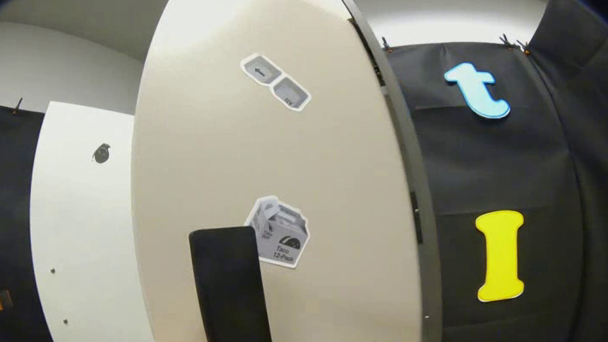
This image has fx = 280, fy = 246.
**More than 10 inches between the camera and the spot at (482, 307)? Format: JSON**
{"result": true}

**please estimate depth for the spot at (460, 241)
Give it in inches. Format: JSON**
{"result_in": 27.3}

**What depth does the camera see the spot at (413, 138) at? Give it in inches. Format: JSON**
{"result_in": 11.2}

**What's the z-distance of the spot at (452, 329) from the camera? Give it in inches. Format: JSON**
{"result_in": 24.0}

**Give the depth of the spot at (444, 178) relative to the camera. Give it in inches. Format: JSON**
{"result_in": 30.3}

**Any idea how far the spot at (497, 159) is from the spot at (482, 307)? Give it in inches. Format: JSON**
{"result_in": 21.1}

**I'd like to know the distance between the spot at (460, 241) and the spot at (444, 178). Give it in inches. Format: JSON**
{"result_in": 8.7}

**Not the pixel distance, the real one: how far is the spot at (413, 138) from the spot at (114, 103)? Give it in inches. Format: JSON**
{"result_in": 90.8}

